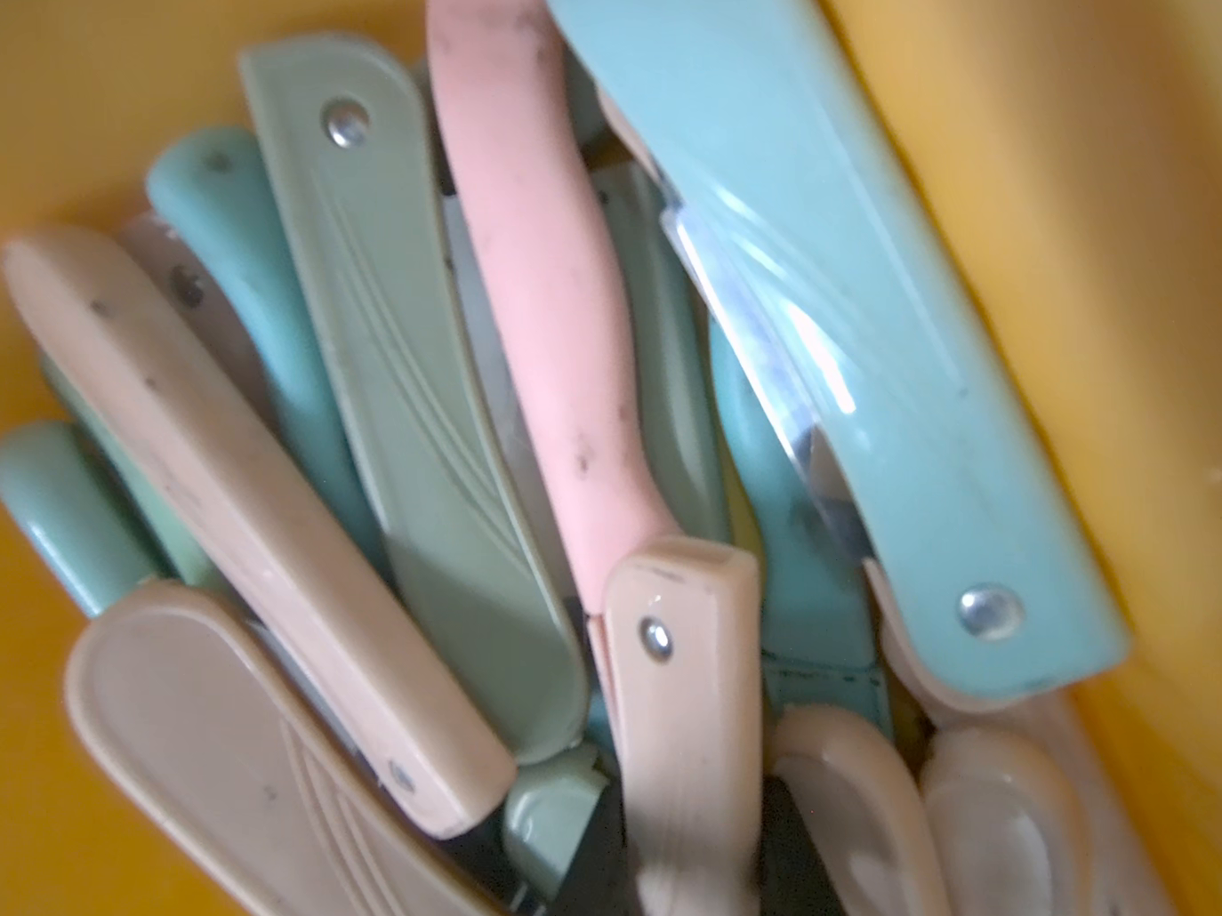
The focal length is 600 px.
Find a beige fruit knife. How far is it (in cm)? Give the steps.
Position in the image: (683, 659)
Edge pixels: (621, 781), (762, 777)
Apparent size = √((762 - 621)² + (781 - 777)²) = 141 px
Physical size ≈ 1.8 cm
Distance from the camera = focal length · physical size / apparent size = 600 · 1.8 / 141 = 7.7 cm
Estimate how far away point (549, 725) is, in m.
0.090
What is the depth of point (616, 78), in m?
0.064
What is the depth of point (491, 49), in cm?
7.4
